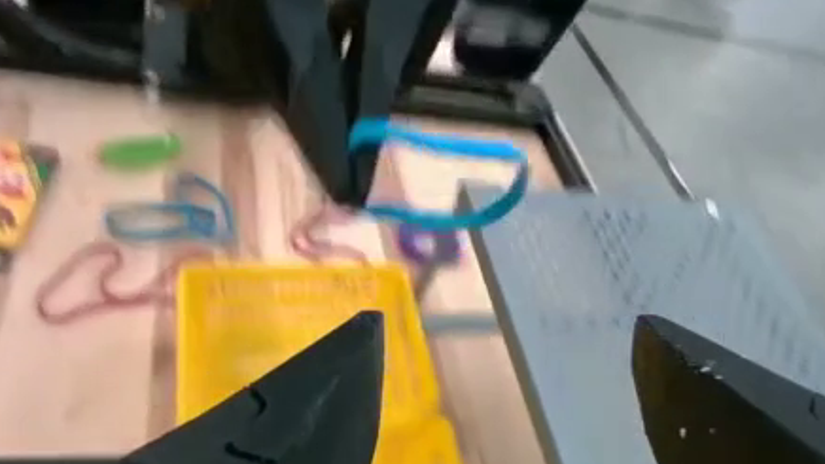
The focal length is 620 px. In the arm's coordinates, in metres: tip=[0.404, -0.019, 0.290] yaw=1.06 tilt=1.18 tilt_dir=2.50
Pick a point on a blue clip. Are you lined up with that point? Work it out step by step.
Blue clip: pixel (176, 220)
Where the gripper would land if it went straight down: below the image
Error right in the image ≈ -0.140 m
Error up in the image ≈ 0.284 m
Image right, in the arm's axes = (cos(yaw), sin(yaw)) = (cos(1.06), sin(1.06)) = (0.489, 0.872)
Image up, in the arm's axes = (-sin(yaw), cos(yaw)) = (-0.872, 0.489)
Move = error right × image right + error up × image up = -0.140 × (0.489, 0.872) + 0.284 × (-0.872, 0.489) = (-0.316, 0.017) m
Goal = tip + move = (0.404, -0.019) + (-0.316, 0.017) = (0.088, -0.002) m
Length of the move = √((-0.316)² + 0.017²) = 0.316 m
Lined up (within 0.02 m)? 0.316 ≥ 0.02, so no
